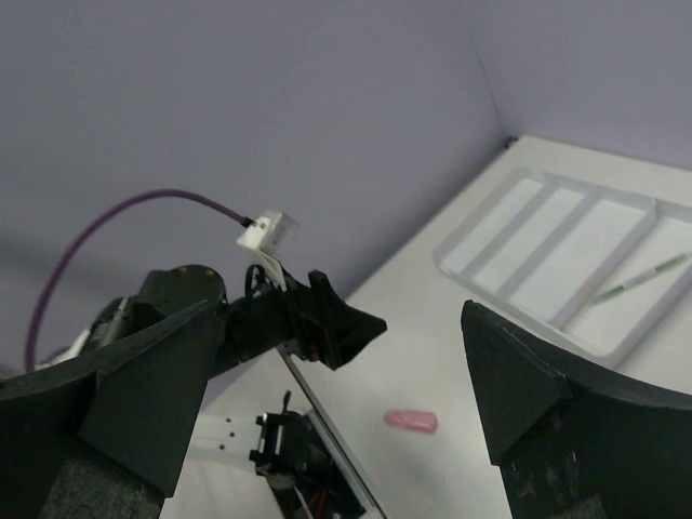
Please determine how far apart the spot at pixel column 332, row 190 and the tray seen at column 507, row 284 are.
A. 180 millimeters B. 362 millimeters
B.
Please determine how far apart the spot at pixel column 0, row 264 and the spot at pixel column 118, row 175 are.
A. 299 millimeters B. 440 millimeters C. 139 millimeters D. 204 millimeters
D.
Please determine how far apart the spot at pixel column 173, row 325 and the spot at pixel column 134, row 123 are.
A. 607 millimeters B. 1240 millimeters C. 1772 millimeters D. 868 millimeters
A.
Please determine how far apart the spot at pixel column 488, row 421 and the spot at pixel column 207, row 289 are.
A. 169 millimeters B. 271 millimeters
B.
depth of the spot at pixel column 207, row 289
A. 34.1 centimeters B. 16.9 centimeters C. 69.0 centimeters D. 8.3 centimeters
A.
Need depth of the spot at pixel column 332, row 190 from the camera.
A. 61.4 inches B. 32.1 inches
B.
